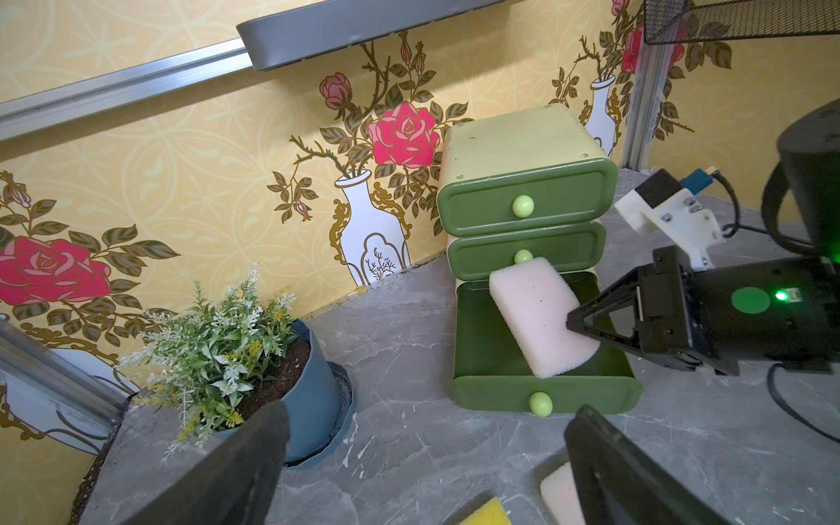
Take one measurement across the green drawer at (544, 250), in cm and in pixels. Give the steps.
True size ≈ 18.7 cm
Edges: (448, 261), (604, 244)
Apparent size = √((604 − 448)² + (261 − 244)²) = 157 px
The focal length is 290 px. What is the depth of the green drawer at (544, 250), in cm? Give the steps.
Depth = focal length × true size / apparent size = 290 × 18.7 / 157 = 34.5 cm
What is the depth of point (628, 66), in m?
0.622
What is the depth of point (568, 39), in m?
0.545
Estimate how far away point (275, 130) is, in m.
0.437
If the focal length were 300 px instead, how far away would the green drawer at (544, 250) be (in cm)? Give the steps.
Depth = focal length × true size / apparent size = 300 × 18.7 / 157 = 35.7 cm
